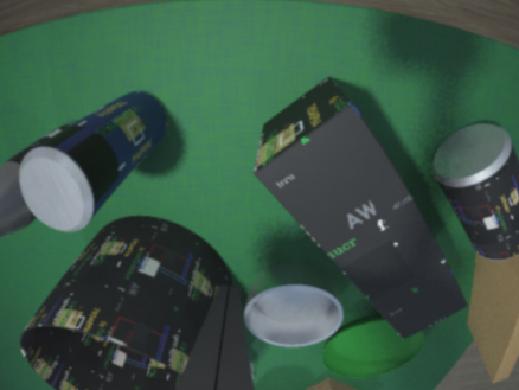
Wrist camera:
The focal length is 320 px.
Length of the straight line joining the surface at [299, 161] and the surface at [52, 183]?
133mm.
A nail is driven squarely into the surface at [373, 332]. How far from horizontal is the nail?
90 deg.
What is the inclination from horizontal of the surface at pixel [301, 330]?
85 deg.
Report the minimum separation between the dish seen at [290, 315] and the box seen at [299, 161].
47mm.
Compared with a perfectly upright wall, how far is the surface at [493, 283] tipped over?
0 deg.
